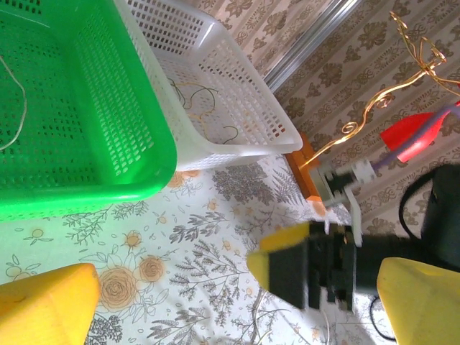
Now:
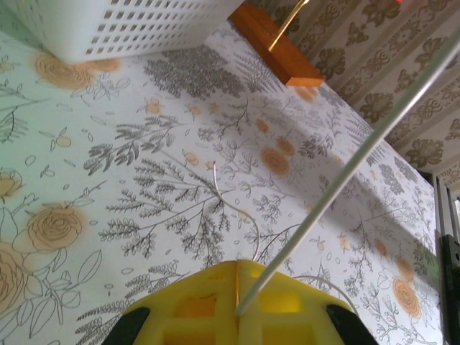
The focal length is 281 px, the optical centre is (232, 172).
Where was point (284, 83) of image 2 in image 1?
[305, 198]
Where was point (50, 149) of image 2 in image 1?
[156, 223]
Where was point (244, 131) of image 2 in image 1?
[264, 232]
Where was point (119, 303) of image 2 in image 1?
[171, 321]
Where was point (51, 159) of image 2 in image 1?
[155, 229]
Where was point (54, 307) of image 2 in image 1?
[144, 312]
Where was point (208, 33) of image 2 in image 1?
[260, 158]
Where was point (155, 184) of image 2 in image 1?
[203, 257]
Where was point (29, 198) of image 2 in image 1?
[142, 250]
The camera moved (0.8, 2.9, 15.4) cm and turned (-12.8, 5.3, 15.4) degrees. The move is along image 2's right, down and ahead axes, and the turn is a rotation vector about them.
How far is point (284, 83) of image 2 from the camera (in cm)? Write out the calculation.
In image 1: (305, 198)
Lens distortion: small
Without the rotation = (305, 198) rotated by (12.8, -5.3, -15.4) degrees = (275, 119)
Shift in y = 119 - 83 = 36 px
Pixels from centre = 119 - 172 = -53 px
Depth = (focal length * move down - pixels from centre * move ahead) / shift = (281 * 2.9 - (-53) * 15.4) / 36 = (814.9 - (-816.2)) / 36 = 1631.1 / 36 = 45.3 cm
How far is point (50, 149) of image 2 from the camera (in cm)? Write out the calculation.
In image 1: (156, 223)
Lens distortion: small
Without the rotation = (156, 223) rotated by (12.8, -5.3, -15.4) degrees = (138, 183)
Shift in x = 138 - 50 = 88 px
Pixels from centre = 138 - 232 = -94 px
Depth = (focal length * move right - pixels from centre * move ahead) / shift = (281 * 0.8 - (-94) * 15.4) / 88 = (224.8 - (-1447.6)) / 88 = 1672.4 / 88 = 19.0 cm
